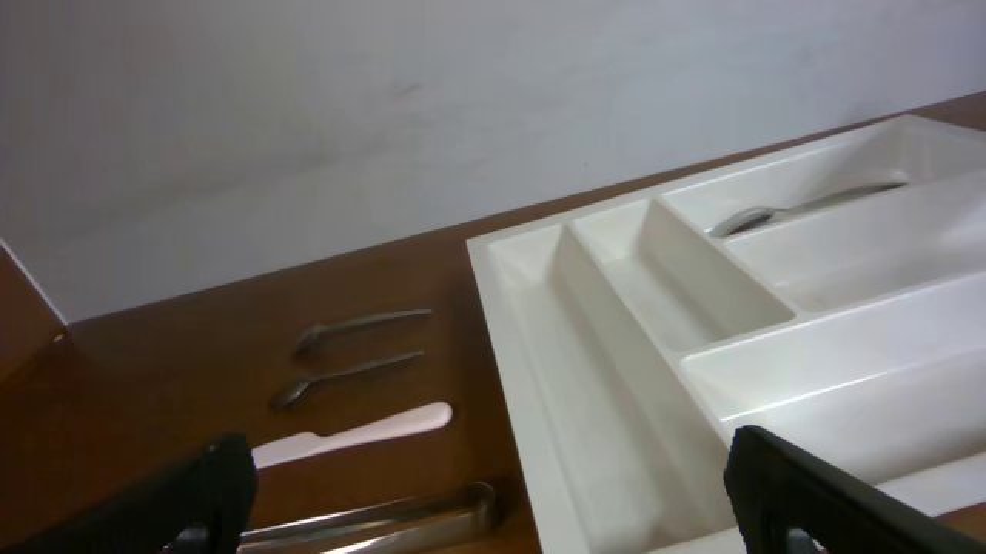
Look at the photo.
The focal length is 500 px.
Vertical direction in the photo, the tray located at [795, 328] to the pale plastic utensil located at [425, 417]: down.
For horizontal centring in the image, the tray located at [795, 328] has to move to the left.
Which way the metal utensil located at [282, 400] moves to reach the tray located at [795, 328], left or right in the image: right.
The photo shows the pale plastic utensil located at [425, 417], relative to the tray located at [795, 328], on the left.
